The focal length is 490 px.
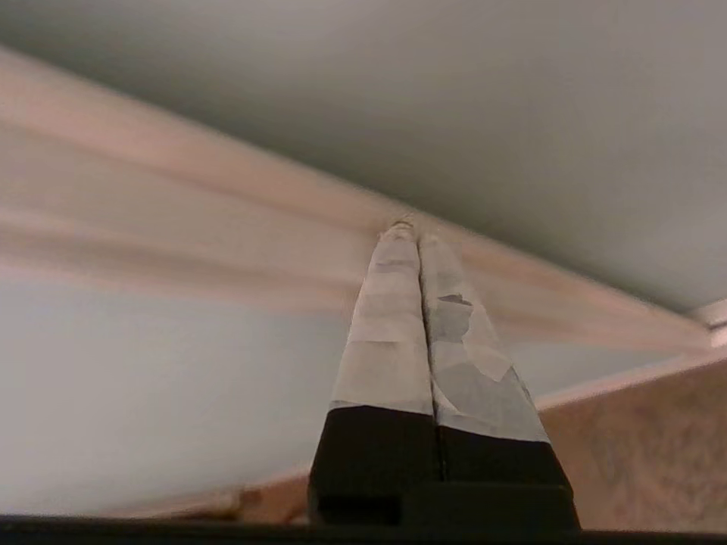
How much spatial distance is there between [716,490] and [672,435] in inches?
2.84

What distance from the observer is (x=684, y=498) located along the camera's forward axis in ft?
1.93

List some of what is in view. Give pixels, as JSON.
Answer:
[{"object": "light frame strip", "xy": [244, 182]}]

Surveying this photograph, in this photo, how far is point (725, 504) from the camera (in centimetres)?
56.3

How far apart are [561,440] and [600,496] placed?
0.08 meters

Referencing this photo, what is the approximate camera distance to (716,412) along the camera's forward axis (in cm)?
58.5

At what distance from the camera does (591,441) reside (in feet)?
2.20

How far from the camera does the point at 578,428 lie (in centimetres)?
68.4

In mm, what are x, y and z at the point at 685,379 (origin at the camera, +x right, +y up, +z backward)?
(413, -137, -611)

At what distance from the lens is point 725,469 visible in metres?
0.57

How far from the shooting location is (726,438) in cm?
57.2

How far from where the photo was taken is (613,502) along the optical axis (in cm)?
64.0

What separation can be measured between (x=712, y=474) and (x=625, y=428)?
0.343ft

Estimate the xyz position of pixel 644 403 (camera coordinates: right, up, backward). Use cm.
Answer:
(37.5, -17.4, -63.7)
